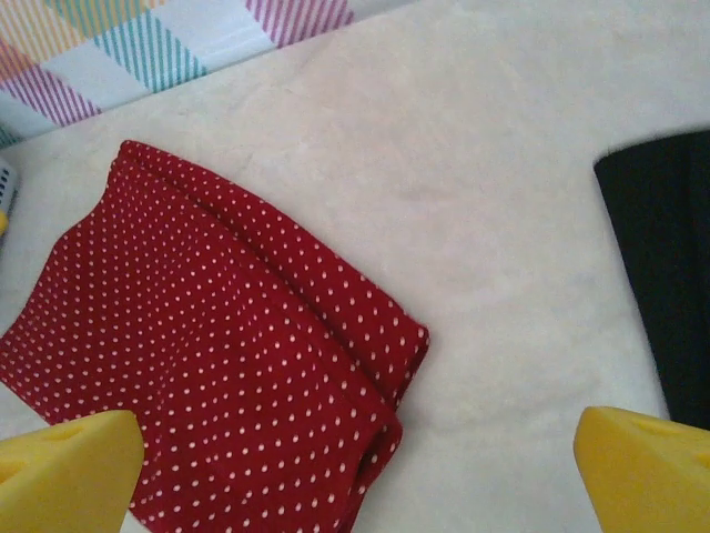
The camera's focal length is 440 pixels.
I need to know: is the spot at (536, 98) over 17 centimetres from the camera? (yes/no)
Yes

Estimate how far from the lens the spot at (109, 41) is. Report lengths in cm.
Maybe 43.7 centimetres.

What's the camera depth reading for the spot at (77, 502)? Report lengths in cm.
7.4 centimetres.

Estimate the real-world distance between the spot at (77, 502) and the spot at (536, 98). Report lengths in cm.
I'd say 31.4 centimetres.

